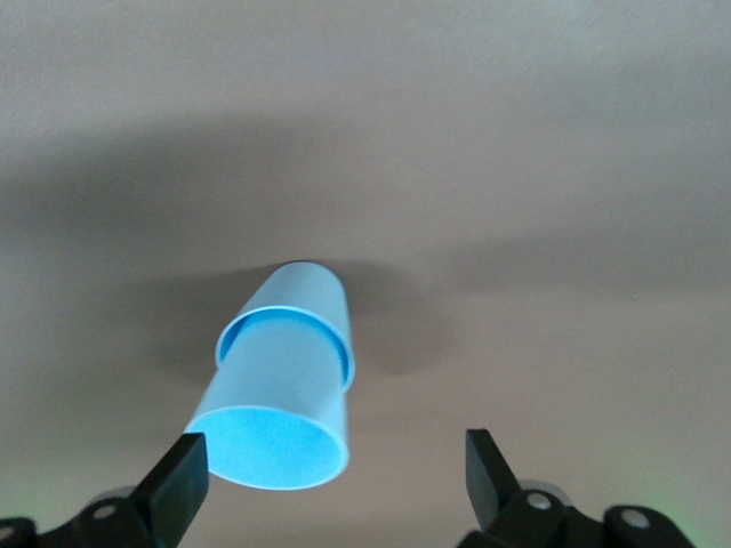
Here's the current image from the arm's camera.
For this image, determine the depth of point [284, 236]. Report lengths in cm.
Roughly 30.0 cm from the viewpoint.
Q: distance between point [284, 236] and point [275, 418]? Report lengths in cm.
Somewhere around 12.8 cm.
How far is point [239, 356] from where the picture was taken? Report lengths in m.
The depth is 0.214 m.
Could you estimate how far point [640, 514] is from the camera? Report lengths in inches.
Close to 3.8 in.
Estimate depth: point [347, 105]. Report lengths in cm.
The depth is 26.4 cm.
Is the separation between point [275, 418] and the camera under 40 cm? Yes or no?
Yes.
